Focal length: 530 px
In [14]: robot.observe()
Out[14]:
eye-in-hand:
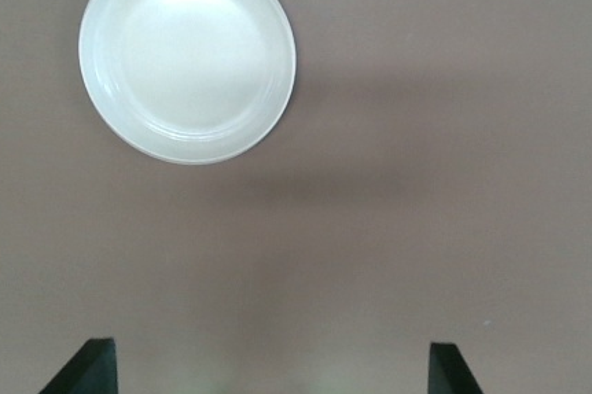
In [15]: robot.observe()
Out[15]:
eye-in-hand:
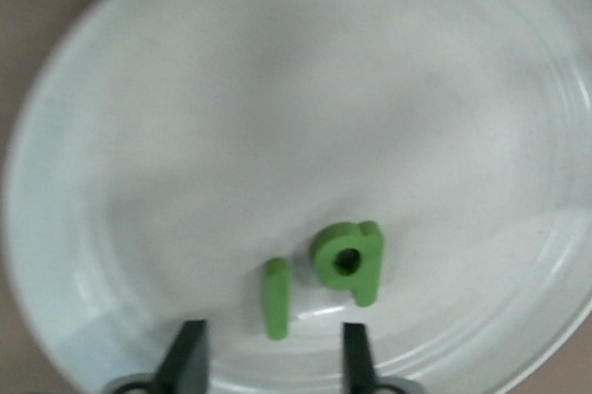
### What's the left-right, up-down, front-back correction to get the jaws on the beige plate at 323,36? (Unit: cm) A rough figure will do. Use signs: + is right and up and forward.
[1, 10, 0]

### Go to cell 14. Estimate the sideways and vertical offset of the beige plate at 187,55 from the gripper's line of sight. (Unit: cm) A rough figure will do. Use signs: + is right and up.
[-10, 12]

